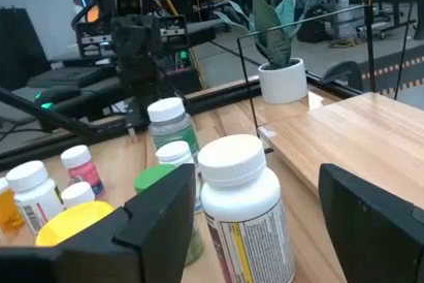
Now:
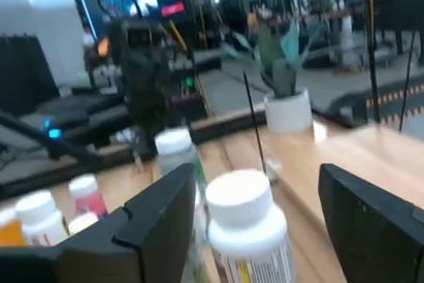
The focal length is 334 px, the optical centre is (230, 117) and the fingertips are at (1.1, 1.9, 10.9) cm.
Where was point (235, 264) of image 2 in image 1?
[228, 227]
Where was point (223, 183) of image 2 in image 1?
[216, 147]
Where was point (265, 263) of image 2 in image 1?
[258, 226]
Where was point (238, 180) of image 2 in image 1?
[231, 144]
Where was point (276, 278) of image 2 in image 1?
[270, 240]
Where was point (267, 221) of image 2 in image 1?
[260, 184]
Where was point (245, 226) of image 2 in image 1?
[238, 189]
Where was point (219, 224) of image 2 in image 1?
[211, 187]
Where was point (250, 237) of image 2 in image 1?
[243, 200]
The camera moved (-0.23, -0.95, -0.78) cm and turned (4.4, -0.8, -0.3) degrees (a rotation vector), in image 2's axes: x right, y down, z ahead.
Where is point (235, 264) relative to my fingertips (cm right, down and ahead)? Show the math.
In image 1: (228, 227)
Lens distortion: small
Without the rotation = (228, 227) rotated by (-4.4, 0.8, 0.3) degrees = (232, 256)
Shift in y = 256 − 264 = -8 px, too small to triangulate
Depth ≈ 24.8 cm
Right of the camera = (x − centre x) × depth ÷ focal length = (235 − 230) × 24.8 ÷ 334 = 0.4 cm
Down from the camera = (y − centre y) × depth ÷ focal length = (264 − 117) × 24.8 ÷ 334 = 10.9 cm
Offset = (right, down, depth) − fingertips = (0.4, 10.9, 24.8) − (1.1, 1.9, 10.9) = (-0.7, 9.0, 13.9) cm
Between the fingers? no
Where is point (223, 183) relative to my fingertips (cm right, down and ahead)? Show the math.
In image 1: (216, 147)
Lens distortion: small
Without the rotation = (216, 147) rotated by (-4.4, 0.8, 0.3) degrees = (220, 173)
Shift in y = 173 − 183 = -10 px
Pixels from centre = 173 − 117 = 56 px
Depth = (focal length × move down − pixels from centre × move ahead) ÷ shift = (334 × (-0.95) − 56 × (-0.78)) ÷ (-10) = (-317.3 − (-43.68)) ÷ (-10) = -273.62 ÷ (-10) = 27.4 cm
Right of the camera = (x − centre x) × depth ÷ focal length = (223 − 230) × 27.4 ÷ 334 = -0.6 cm
Down from the camera = (y − centre y) × depth ÷ focal length = (183 − 117) × 27.4 ÷ 334 = 5.4 cm
Offset = (right, down, depth) − fingertips = (-0.6, 5.4, 27.4) − (1.1, 1.9, 10.9) = (-1.7, 3.5, 16.5) cm
Between the fingers? no
